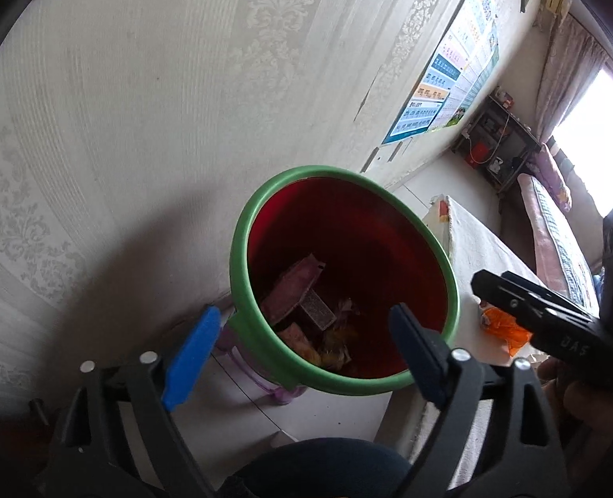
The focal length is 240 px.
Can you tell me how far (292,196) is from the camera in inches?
10.69

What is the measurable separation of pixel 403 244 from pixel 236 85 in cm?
27.6

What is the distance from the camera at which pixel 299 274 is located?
365 millimetres

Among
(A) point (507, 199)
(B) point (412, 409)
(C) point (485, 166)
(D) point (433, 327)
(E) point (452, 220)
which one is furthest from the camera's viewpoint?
(C) point (485, 166)

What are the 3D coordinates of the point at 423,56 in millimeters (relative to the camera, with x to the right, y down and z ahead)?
(232, -377, 323)

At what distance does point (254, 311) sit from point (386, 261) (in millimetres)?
233

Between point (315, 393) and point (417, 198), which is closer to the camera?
point (315, 393)

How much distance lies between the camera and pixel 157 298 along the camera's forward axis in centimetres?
34.2

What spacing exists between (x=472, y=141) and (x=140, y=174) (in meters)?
2.593

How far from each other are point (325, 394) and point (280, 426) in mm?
153

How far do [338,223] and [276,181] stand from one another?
0.131 m

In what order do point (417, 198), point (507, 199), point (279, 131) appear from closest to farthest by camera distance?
point (279, 131) → point (417, 198) → point (507, 199)

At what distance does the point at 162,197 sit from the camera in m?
0.214

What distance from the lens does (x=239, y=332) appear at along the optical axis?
0.589 ft

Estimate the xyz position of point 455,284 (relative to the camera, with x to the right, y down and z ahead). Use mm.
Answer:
(169, 42, 236)

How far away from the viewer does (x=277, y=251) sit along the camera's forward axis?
1.113ft

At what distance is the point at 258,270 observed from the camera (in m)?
0.328

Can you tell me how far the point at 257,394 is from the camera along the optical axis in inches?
20.73

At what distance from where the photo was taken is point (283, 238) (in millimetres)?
326

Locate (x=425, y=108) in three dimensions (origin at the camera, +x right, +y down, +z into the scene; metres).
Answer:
(0.351, -0.413, 0.564)

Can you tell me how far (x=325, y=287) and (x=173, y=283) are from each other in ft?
0.846

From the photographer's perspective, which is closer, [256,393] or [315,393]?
[256,393]

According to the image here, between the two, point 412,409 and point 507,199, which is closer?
point 412,409
